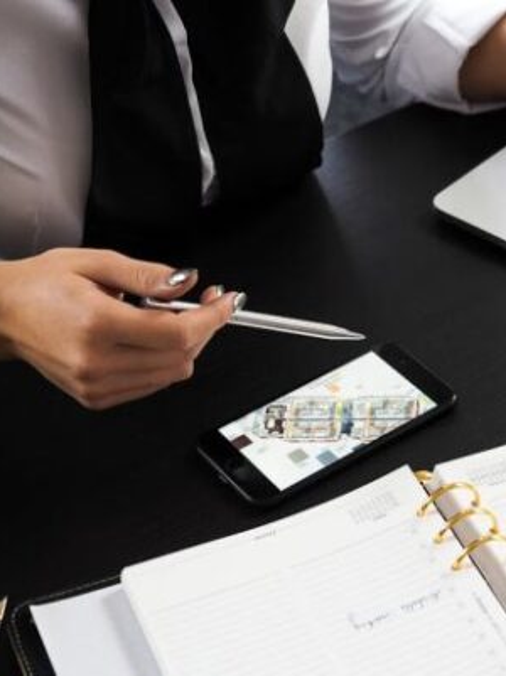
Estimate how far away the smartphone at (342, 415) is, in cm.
81.2
